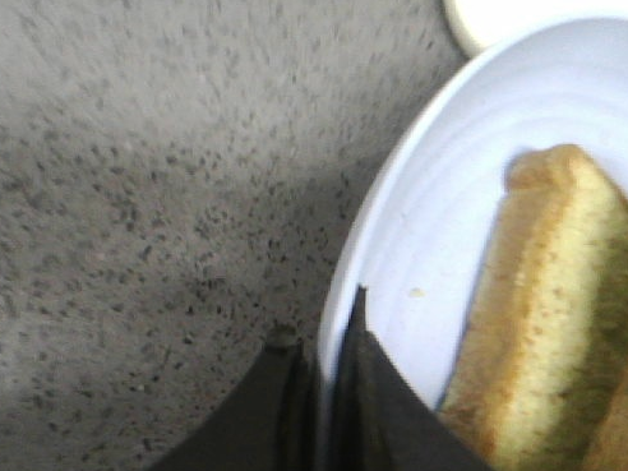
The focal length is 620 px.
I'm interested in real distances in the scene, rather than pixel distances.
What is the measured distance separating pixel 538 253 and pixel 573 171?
26 millimetres

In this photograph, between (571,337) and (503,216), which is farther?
(503,216)

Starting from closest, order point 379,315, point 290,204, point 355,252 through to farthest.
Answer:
point 355,252, point 379,315, point 290,204

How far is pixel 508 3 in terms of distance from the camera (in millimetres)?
223

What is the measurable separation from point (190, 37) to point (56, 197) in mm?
61

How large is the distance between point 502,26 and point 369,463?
184 millimetres

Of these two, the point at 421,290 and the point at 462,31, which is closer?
the point at 421,290

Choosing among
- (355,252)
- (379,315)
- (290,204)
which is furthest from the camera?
(290,204)

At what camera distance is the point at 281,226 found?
0.608 ft

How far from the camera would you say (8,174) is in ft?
0.546

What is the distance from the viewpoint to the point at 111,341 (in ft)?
0.547

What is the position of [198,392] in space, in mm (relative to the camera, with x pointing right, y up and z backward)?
(-31, -42, -171)

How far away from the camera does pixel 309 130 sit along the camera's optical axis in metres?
0.193

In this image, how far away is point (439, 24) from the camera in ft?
0.700

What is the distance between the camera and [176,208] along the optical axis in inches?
6.98

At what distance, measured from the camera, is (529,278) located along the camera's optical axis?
168 mm

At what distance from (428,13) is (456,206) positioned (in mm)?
73

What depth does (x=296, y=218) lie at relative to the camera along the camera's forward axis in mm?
187

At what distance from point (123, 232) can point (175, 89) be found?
0.146ft

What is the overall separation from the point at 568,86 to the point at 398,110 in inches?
2.03

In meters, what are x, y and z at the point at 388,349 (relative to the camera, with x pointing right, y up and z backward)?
(0.020, -0.030, -0.167)

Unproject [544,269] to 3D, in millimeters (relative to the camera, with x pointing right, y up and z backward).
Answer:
(62, -9, -167)
